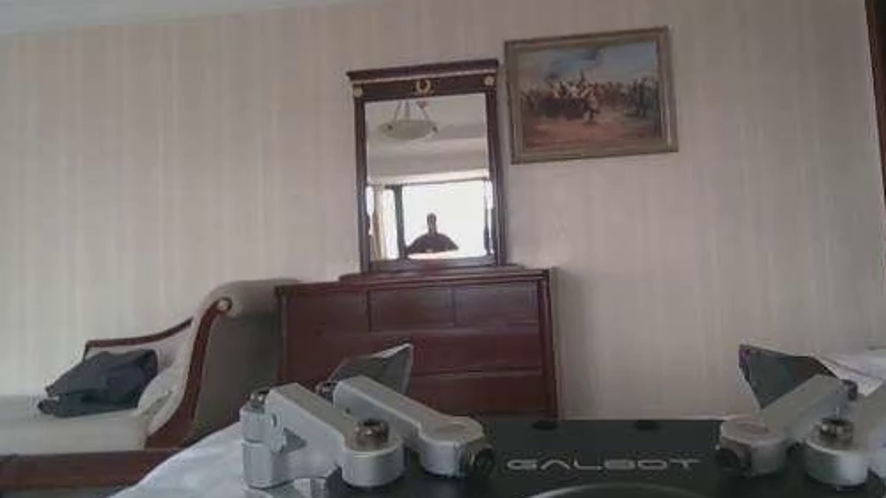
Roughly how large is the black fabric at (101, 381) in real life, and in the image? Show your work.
True span ≈ 43.9 cm
Edges: (46, 388), (153, 376)
Span in the image = √((153 - 46)² + (388 - 376)²) = 108 px
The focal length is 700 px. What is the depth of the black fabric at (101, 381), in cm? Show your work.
Depth = focal length × true span / span in the image = 700 × 43.9 / 108 = 284.5 cm
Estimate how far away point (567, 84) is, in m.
3.378
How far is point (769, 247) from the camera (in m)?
3.261
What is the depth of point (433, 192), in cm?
335.7
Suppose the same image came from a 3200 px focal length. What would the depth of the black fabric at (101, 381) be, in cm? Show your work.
Depth = focal length × true span / span in the image = 3200 × 43.9 / 108 = 1300.7 cm
